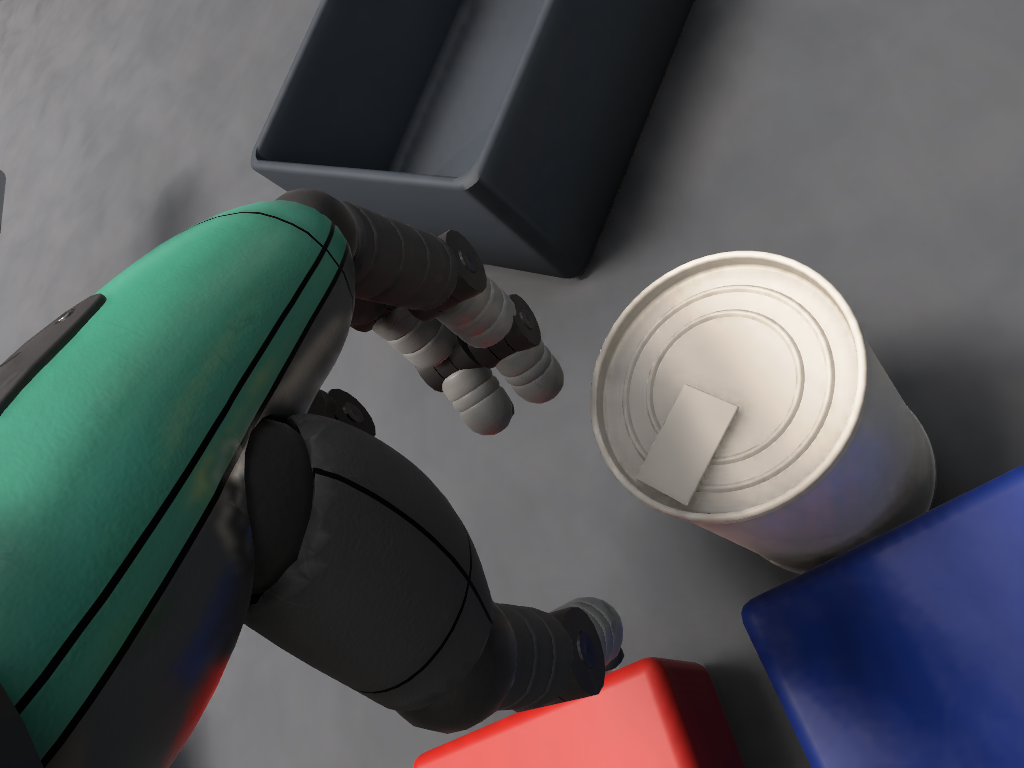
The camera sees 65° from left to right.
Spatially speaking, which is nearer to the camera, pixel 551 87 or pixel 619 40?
pixel 551 87

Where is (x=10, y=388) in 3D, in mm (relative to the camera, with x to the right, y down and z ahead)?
(-55, 0, 88)

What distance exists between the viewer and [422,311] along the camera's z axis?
0.181 metres

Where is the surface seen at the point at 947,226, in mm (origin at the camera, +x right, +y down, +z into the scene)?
(133, -48, 245)

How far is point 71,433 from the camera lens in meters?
0.081

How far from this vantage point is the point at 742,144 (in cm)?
29.6

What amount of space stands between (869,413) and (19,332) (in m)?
0.637

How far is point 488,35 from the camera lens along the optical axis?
15.53 inches

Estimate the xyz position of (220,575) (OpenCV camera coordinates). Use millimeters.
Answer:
(-31, 20, 84)

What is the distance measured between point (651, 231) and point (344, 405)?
6.49 inches

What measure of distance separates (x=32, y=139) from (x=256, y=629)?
0.792m

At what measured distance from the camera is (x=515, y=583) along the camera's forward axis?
291mm

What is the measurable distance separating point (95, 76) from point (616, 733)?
716 millimetres

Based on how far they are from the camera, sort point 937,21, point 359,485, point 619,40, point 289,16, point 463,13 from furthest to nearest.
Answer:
point 289,16 > point 463,13 > point 619,40 > point 937,21 > point 359,485

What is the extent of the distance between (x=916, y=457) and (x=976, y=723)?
6.3cm

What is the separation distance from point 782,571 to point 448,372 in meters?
0.118

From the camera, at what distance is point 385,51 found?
1.257 feet

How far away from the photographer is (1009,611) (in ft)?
0.565

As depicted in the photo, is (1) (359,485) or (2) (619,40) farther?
(2) (619,40)

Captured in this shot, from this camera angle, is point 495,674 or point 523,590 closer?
point 495,674

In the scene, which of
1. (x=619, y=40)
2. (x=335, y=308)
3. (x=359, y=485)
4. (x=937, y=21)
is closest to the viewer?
(x=359, y=485)

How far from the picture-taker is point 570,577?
280 mm

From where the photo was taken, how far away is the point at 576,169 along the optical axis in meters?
0.297
